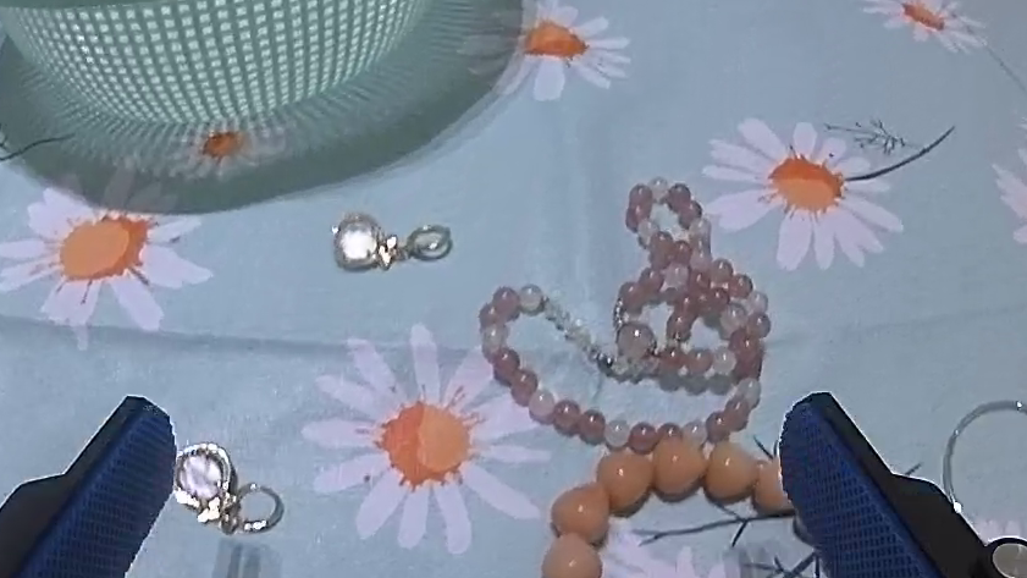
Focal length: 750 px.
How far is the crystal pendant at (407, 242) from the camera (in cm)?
19.4
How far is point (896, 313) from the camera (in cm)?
17.6
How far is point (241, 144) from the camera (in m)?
0.224
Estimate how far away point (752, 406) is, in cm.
16.3
